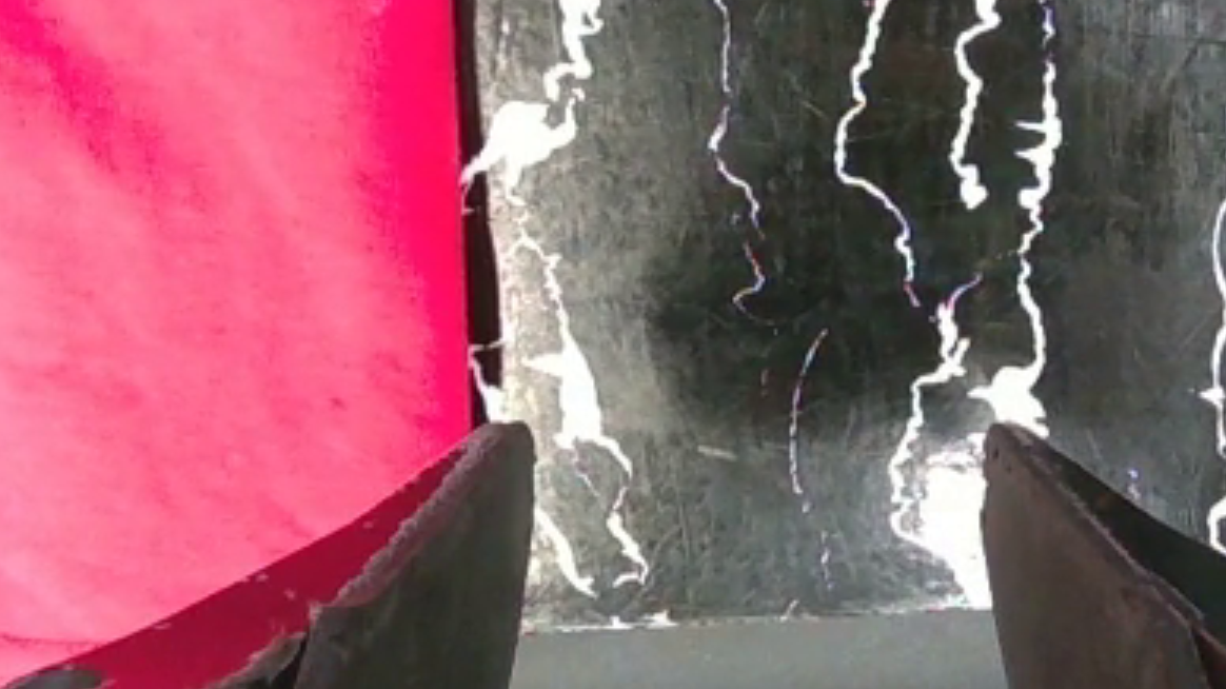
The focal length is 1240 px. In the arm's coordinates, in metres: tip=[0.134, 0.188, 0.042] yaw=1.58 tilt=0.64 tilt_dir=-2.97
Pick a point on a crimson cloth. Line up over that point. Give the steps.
Crimson cloth: pixel (102, 244)
Where the gripper would land: (781, 373)
Offset right in the image ≈ -0.097 m
Offset up in the image ≈ 0.020 m
Image right, in the arm's axes = (cos(yaw), sin(yaw)) = (cos(1.58), sin(1.58)) = (-0.009, 1.000)
Image up, in the arm's axes = (-sin(yaw), cos(yaw)) = (-1.000, -0.009)
Move = offset right * image right + offset up * image up = -0.097 * (-0.009, 1.000) + 0.020 * (-1.000, -0.009) = (-0.019, -0.097) m
Target = tip + move = (0.134, 0.188) + (-0.019, -0.097) = (0.115, 0.091) m
Length of the move = sqrt((-0.019)^2 + (-0.097)^2) = 0.099 m
Lined up before moving (within 0.02 m)? 0.099 >= 0.02, so no
